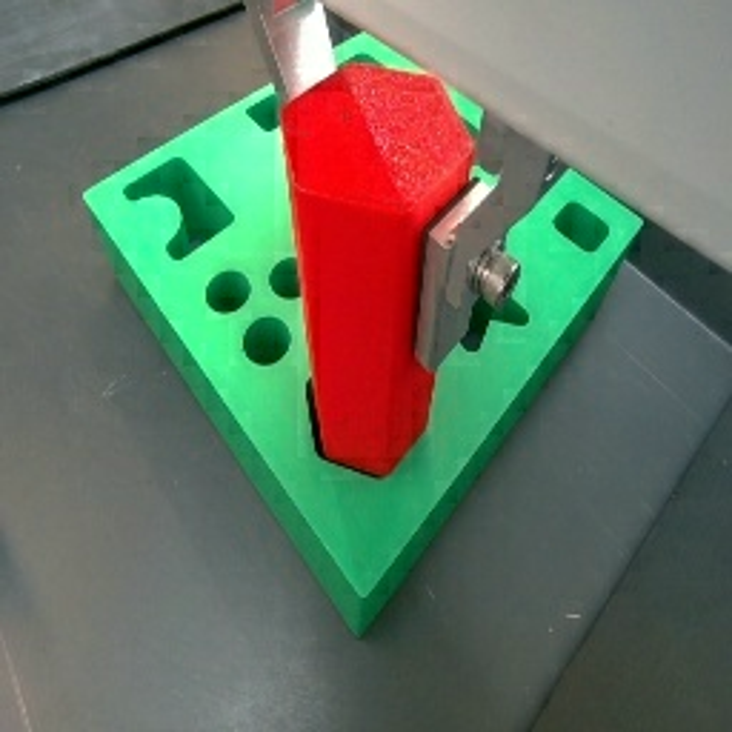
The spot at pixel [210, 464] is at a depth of 9 in.
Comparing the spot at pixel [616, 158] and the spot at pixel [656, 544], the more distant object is the spot at pixel [656, 544].
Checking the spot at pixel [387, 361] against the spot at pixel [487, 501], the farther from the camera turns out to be the spot at pixel [487, 501].
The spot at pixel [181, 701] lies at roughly 7 in from the camera.
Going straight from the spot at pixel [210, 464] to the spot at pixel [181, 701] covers 3 in.
